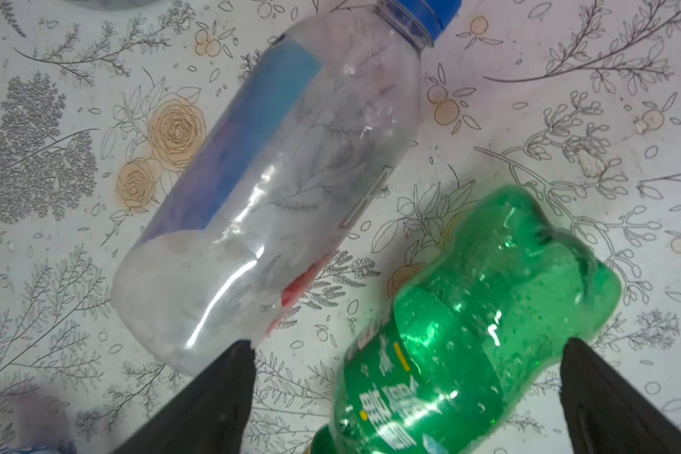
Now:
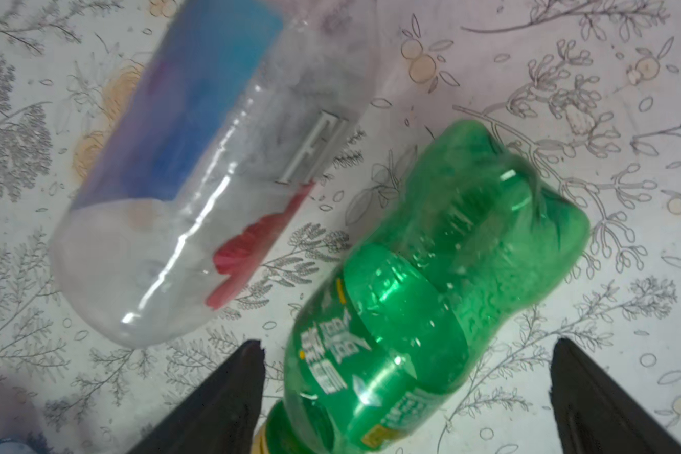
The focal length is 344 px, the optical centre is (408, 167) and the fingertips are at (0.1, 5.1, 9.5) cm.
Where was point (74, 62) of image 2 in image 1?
[122, 93]
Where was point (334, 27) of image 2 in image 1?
[386, 89]
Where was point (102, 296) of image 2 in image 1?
[164, 324]
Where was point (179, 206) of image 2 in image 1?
[241, 244]
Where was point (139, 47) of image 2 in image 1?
[184, 82]
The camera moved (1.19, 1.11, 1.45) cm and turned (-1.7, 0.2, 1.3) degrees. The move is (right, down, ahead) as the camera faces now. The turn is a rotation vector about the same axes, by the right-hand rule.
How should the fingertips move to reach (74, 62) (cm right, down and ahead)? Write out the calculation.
Match in image 1: (122, 93)
Lens distortion: small
With the camera's turn undone = (122, 93) rotated by (1.7, -0.2, -1.3) degrees = (116, 89)
Disparity in x = 116 − 74 = 42 px
Pixels from centre = 116 − 408 = -292 px
Depth = (focal length × move right − pixels from centre × move ahead) / disparity = (344 × 1.19 − (-292) × 1.45) / 42 = (409.36 − (-423.4)) / 42 = 832.76 / 42 = 19.8 cm
Right of the camera ≈ -19.3 cm
Down from the camera ≈ -5.6 cm
From the fingertips = (right, down, depth) − fingertips = (-19.3, -5.6, 19.8) − (0.1, 5.1, 9.5) = (-19.4, -10.7, 10.3) cm
Between the fingers? no
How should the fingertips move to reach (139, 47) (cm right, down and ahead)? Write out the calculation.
Match in image 1: (184, 82)
Lens distortion: small
With the camera's turn undone = (184, 82) rotated by (1.7, -0.2, -1.3) degrees = (179, 76)
Disparity in x = 179 − 139 = 40 px
Pixels from centre = 179 − 408 = -229 px
Depth = (focal length × move right − pixels from centre × move ahead) / disparity = (344 × 1.19 − (-229) × 1.45) / 40 = (409.36 − (-332.05)) / 40 = 741.41 / 40 = 18.5 cm
Right of the camera ≈ -14.5 cm
Down from the camera ≈ -6.0 cm
From the fingertips = (right, down, depth) − fingertips = (-14.5, -6.0, 18.5) − (0.1, 5.1, 9.5) = (-14.6, -11.1, 9.0) cm
Between the fingers? no
